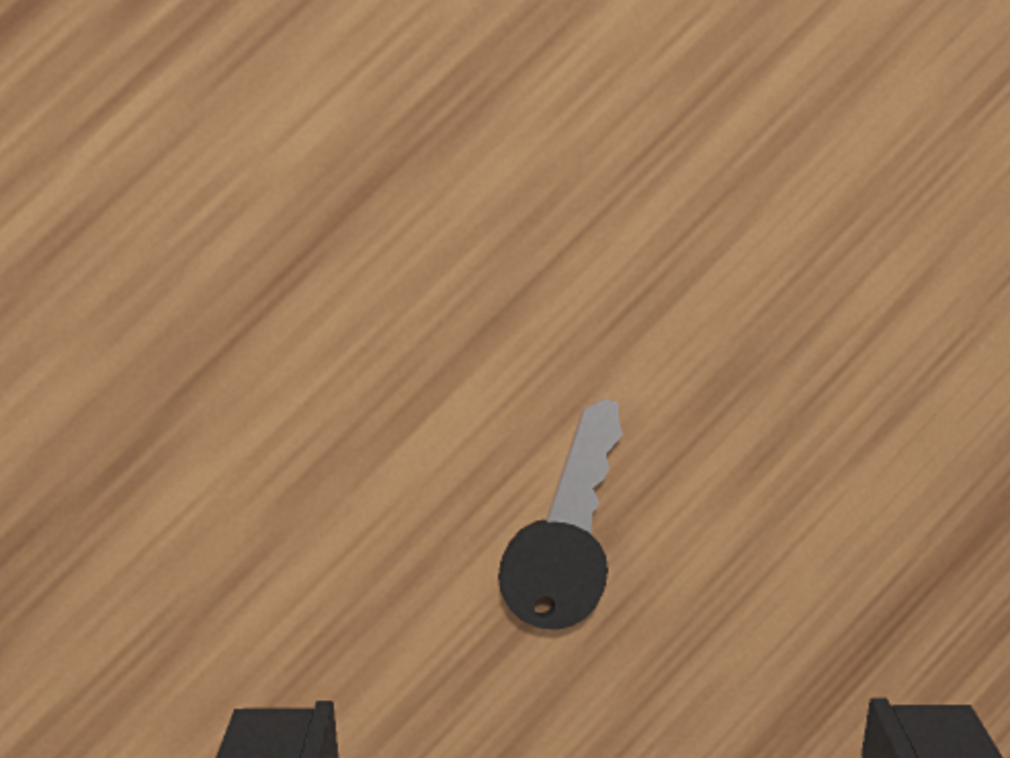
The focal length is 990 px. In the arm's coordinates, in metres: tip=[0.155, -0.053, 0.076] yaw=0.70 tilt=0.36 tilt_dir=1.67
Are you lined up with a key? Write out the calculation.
Key: pixel (564, 535)
Going straight down, the gripper lands at: (516, 597)
Offset right in the image ≈ 0.009 m
Offset up in the image ≈ 0.011 m
Image right, in the arm's axes = (cos(yaw), sin(yaw)) = (cos(0.70), sin(0.70)) = (0.765, 0.644)
Image up, in the arm's axes = (-sin(yaw), cos(yaw)) = (-0.644, 0.765)
Move = offset right × image right + offset up × image up = 0.009 × (0.765, 0.644) + 0.011 × (-0.644, 0.765) = (0.000, 0.014) m
Goal = tip + move = (0.155, -0.053) + (0.000, 0.014) = (0.155, -0.039) m
Distance to move = √(0.000² + 0.014²) = 0.014 m
Lined up (within 0.02 m)? 0.014 < 0.02, so yes
